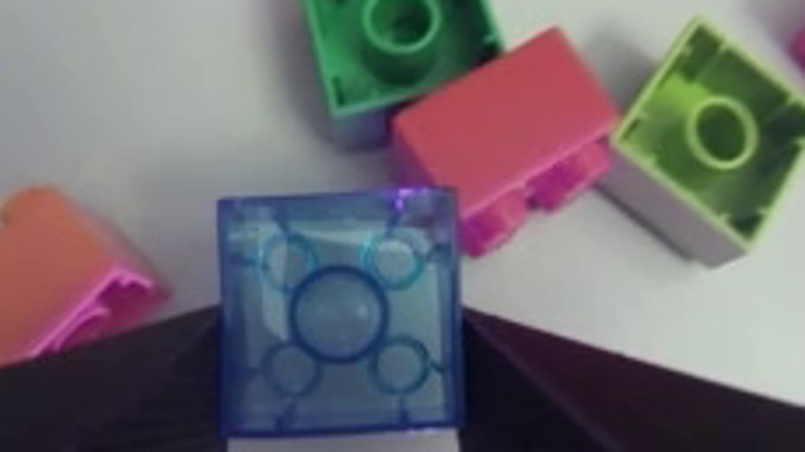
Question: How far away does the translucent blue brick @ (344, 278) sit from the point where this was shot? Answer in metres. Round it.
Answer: 0.10 m.

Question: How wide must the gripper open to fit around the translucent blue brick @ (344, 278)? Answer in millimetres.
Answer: 30 mm or so.

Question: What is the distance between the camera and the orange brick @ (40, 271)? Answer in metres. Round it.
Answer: Looks like 0.12 m.

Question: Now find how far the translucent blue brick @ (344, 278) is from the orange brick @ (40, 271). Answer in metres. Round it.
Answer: It comes to 0.05 m.

